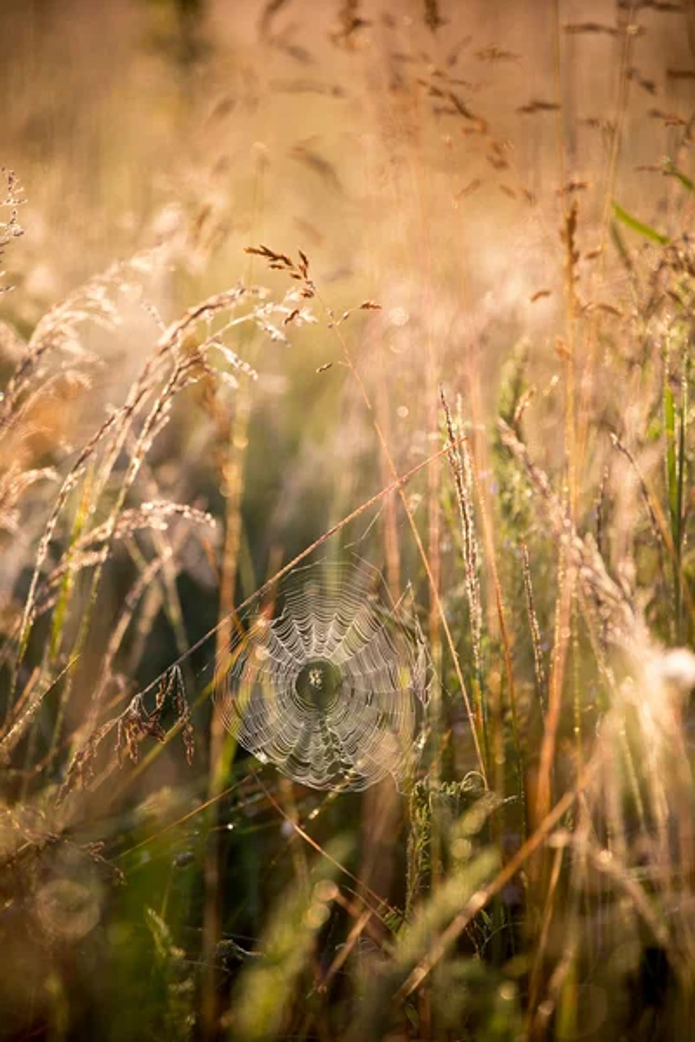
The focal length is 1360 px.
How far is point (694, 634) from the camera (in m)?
0.833
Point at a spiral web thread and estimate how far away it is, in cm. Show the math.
Pixel: (327, 681)
Endpoints: (297, 568), (357, 789)
Apparent size = sqrt((357 - 297)**2 + (789 - 568)**2) = 229 px
Physical size ~ 16.0 cm
Depth = focal length * physical size / apparent size = 1360 * 16.0 / 229 = 95.0 cm
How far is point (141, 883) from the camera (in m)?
0.817
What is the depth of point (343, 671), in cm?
99.3
